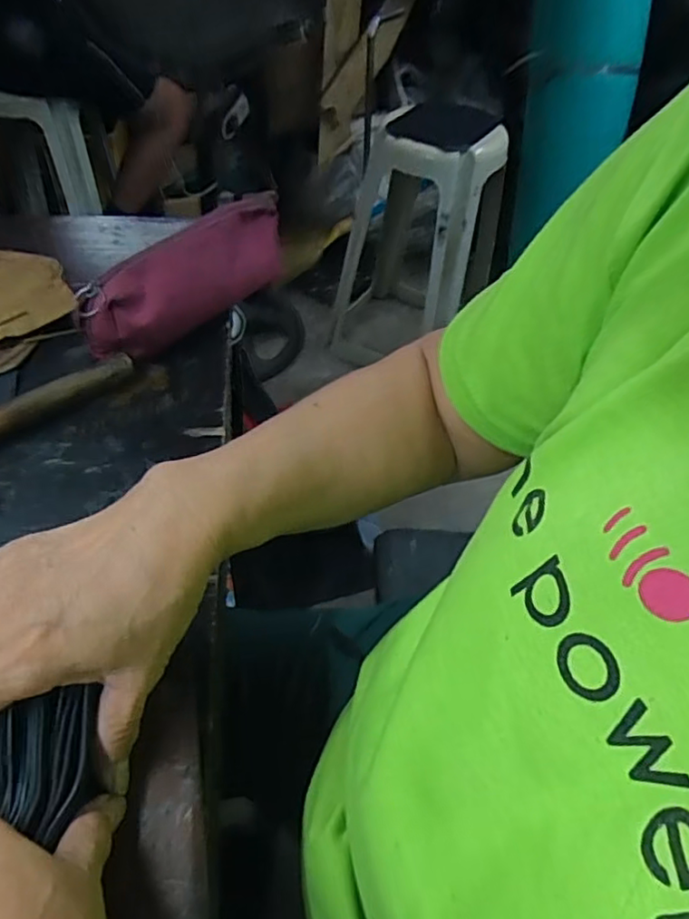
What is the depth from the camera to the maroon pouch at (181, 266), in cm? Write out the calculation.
Edges: (86, 337), (278, 222)
True size parallel to the image plane ≈ 19.7 cm
Size in pixels = √((278 - 86)² + (337 - 222)²) = 224 px
Focal length ≈ 600 px
Distance = focal length · true size / size in pixels = 600 · 19.7 / 224 = 52.8 cm
